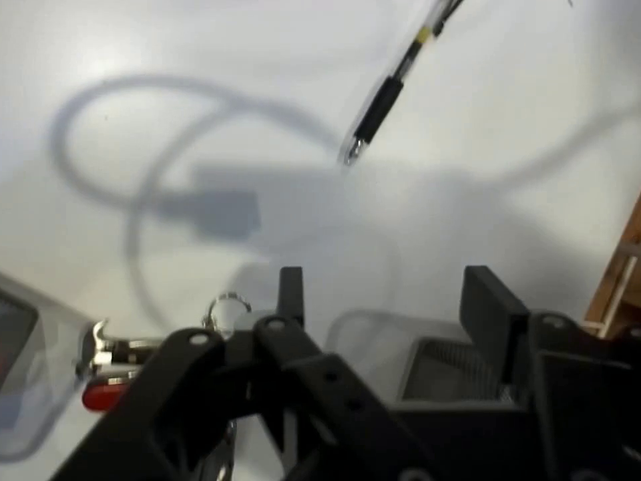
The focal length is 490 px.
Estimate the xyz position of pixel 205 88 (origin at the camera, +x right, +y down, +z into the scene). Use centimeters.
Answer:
(-6.2, -8.2, 26.0)

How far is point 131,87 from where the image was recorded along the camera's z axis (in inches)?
9.88

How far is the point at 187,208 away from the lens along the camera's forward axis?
27.1 centimetres

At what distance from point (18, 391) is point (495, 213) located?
0.30 m

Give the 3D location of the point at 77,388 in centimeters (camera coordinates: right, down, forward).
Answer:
(-14.0, 8.5, 27.5)

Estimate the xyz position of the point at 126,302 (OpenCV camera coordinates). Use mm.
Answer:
(-110, 35, 273)

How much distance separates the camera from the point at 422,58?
0.29 metres

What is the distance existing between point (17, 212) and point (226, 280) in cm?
11.6

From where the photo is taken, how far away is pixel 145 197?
0.26 meters

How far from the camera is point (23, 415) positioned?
0.890ft

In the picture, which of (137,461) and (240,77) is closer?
(137,461)

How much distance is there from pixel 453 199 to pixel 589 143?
9.9cm

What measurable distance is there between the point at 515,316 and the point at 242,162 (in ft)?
0.59

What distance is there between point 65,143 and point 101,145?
0.02m

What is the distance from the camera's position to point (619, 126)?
0.33 meters

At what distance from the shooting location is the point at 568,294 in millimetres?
343

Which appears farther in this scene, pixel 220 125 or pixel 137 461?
pixel 220 125

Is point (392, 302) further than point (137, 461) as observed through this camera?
Yes

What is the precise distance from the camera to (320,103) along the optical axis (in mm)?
278

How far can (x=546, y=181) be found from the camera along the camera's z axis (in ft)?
1.06

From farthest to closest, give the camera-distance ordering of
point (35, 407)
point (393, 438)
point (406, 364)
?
point (406, 364)
point (35, 407)
point (393, 438)

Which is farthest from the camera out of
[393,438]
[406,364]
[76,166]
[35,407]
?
[406,364]

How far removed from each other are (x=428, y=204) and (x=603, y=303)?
1.21m
